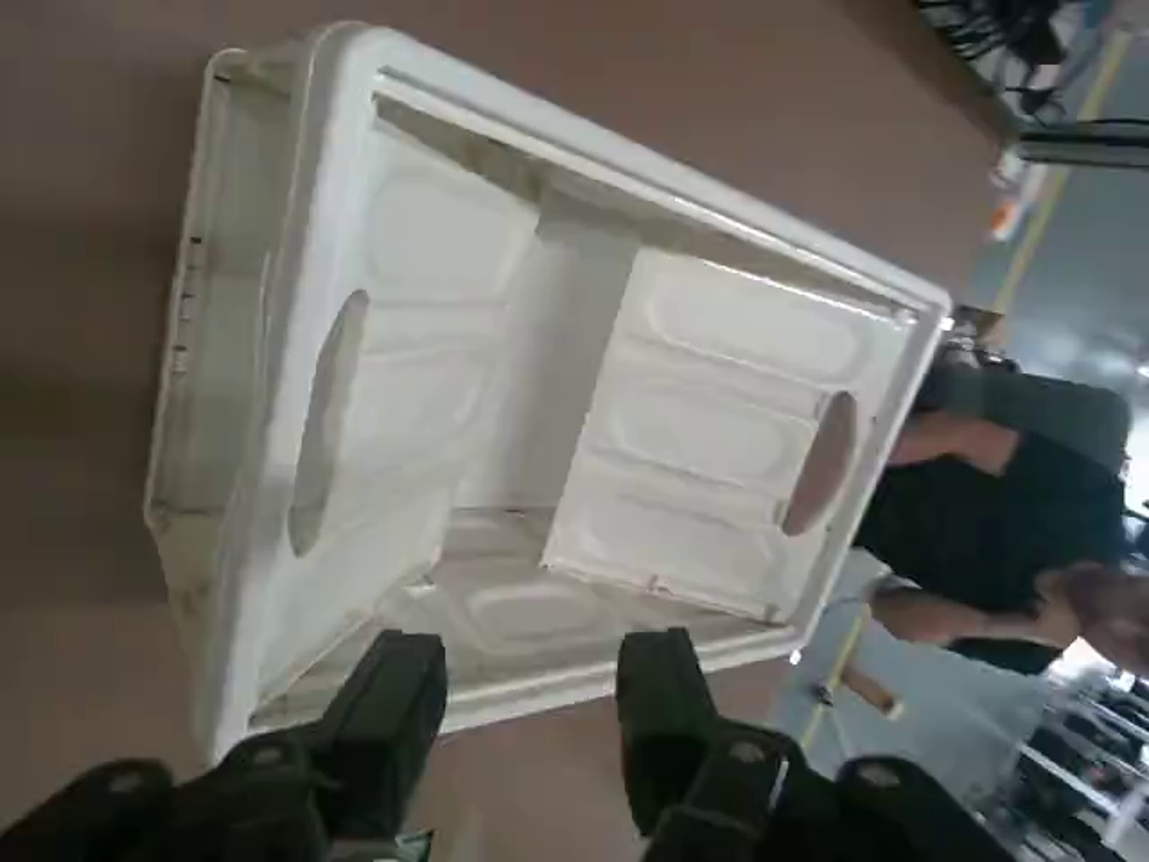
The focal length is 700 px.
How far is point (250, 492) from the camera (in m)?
0.24
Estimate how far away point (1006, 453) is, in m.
1.24
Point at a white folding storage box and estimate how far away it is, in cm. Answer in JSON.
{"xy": [521, 394], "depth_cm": 52.8}
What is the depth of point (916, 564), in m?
1.34
